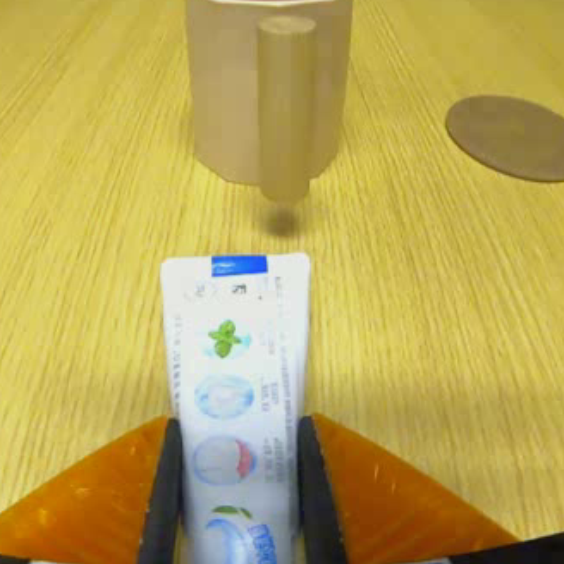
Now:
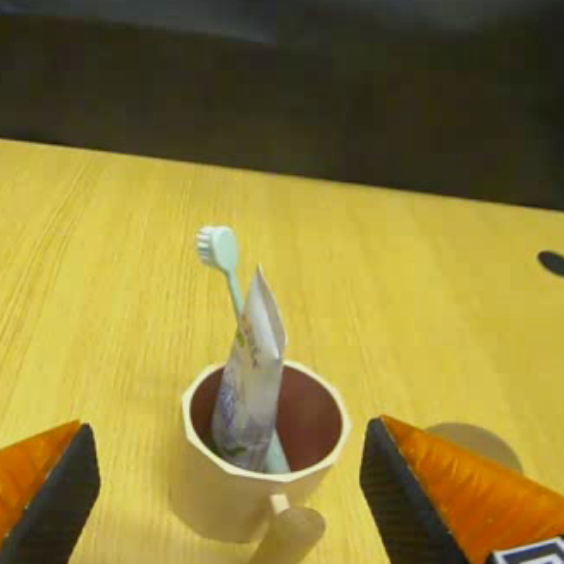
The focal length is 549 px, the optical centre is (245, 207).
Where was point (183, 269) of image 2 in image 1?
hidden
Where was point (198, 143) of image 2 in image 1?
out of view
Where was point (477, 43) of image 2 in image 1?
out of view
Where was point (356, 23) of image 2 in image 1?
out of view
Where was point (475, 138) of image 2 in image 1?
out of view
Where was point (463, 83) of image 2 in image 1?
out of view
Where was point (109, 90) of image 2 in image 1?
out of view
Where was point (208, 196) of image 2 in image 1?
out of view
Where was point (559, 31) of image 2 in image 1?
out of view
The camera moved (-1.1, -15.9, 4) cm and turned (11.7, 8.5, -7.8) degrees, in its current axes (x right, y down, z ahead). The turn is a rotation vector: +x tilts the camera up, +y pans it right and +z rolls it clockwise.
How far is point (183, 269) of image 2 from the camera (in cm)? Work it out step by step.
In image 1: hidden, so can't triangulate
Depth ~ 46.1 cm
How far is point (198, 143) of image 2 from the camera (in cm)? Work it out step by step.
In image 1: out of view, so can't triangulate
Depth ~ 62.3 cm
